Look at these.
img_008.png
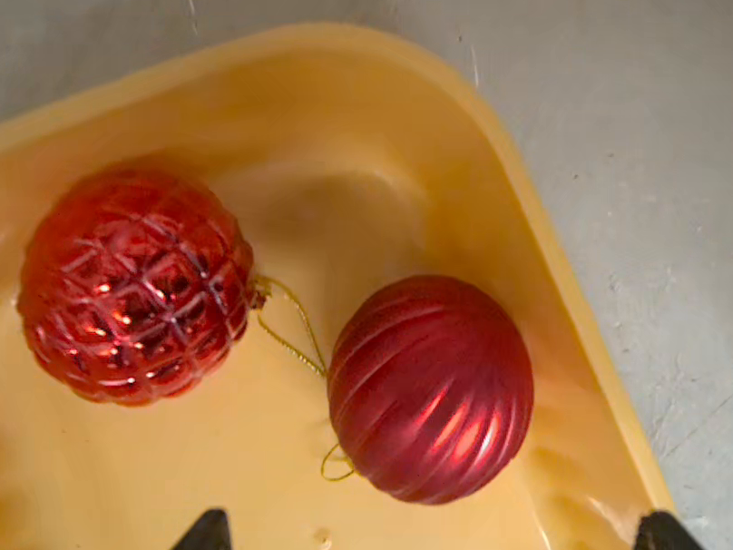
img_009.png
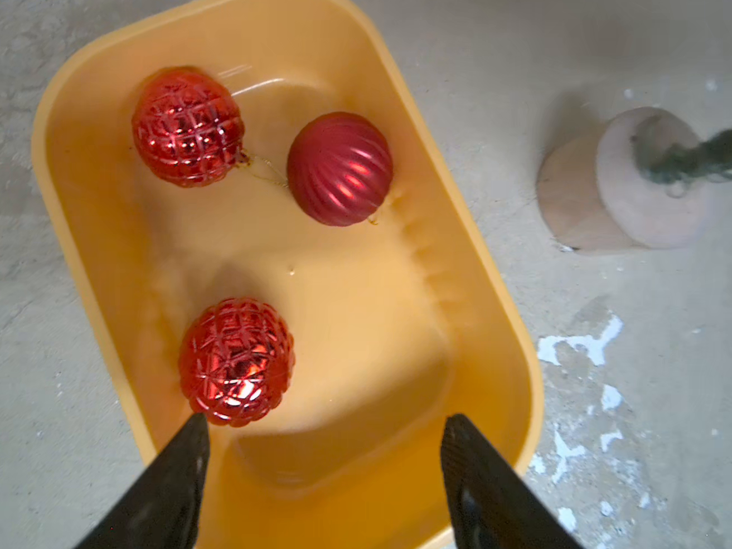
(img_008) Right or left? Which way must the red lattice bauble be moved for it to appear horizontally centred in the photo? right
